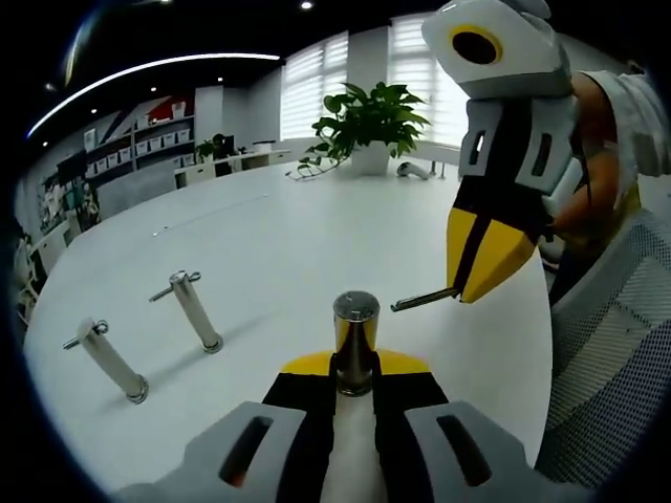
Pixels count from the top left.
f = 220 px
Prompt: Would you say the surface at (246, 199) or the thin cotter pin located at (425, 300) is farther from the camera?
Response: the surface at (246, 199)

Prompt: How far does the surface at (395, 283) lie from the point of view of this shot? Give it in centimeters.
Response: approximately 20.7cm

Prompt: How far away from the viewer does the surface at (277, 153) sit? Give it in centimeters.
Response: approximately 284.6cm

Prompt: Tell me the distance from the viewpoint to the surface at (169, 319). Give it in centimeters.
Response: approximately 14.4cm

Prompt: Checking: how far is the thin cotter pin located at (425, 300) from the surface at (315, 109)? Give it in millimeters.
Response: approximately 3715mm

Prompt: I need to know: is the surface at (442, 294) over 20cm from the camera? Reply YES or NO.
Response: NO

